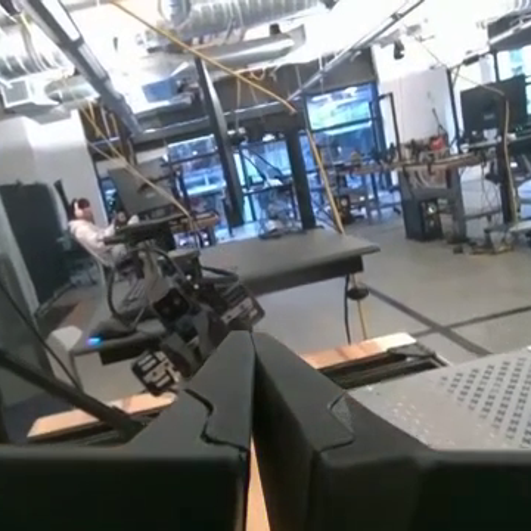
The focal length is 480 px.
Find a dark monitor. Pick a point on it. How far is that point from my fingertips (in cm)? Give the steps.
Where the fingertips would meet: pixel (258, 351), depth ≈ 10.9 cm
Dark monitor: pixel (483, 101), depth ≈ 421.9 cm
Forward = object depth - fingertip depth = 421.9 - 10.9 = 411.0 cm
Right of the fingertips ≈ 240.7 cm
Down from the fingertips ≈ -152.9 cm
Total distance = sqrt(forward^2 + right^2 + down^2) = sqrt(411.0^2 + 240.7^2 + (-152.9)^2) = 500.2 cm
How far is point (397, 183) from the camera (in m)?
5.28
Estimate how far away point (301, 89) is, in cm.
506.8
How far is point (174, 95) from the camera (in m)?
5.39
